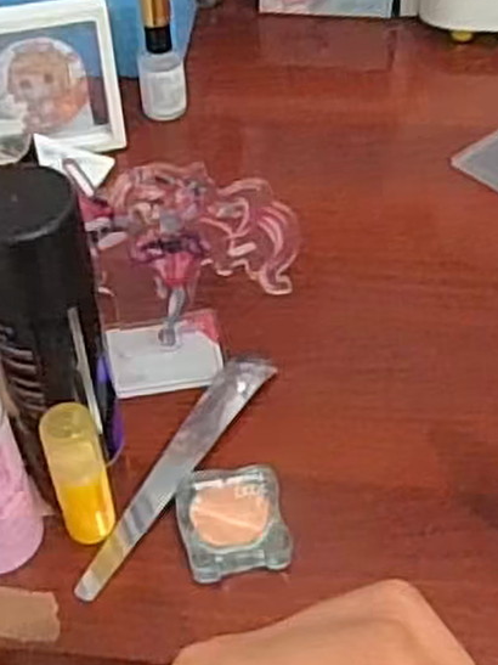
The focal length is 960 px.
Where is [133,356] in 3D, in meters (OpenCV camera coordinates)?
(-0.056, 0.012, 0.462)

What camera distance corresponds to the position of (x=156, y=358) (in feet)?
1.503

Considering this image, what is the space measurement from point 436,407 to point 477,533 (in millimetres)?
66

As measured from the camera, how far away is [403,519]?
1.334 ft

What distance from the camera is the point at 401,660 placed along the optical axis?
19.9 centimetres

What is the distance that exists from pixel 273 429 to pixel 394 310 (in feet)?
0.354

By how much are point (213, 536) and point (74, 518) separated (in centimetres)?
5.7

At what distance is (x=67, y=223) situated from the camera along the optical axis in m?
0.336

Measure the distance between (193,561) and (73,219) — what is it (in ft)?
0.475

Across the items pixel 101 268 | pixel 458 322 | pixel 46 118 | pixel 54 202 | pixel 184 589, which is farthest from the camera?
pixel 46 118

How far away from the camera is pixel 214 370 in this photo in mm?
459

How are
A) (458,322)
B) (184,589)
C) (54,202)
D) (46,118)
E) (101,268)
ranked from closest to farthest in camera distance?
(54,202) → (184,589) → (101,268) → (458,322) → (46,118)

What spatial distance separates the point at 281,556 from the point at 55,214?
16.4 cm

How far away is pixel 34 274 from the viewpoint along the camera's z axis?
34.1cm

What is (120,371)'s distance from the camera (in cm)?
45.8

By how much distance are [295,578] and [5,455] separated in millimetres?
128

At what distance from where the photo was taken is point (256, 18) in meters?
0.704

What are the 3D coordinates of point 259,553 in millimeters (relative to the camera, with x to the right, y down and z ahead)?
(4, 90, 387)

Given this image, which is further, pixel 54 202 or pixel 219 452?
pixel 219 452

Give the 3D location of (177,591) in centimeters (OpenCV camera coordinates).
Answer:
(-2.8, 10.3, 38.1)

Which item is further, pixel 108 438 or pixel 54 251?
pixel 108 438

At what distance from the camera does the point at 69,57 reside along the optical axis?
54.7 cm

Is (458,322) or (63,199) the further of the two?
(458,322)
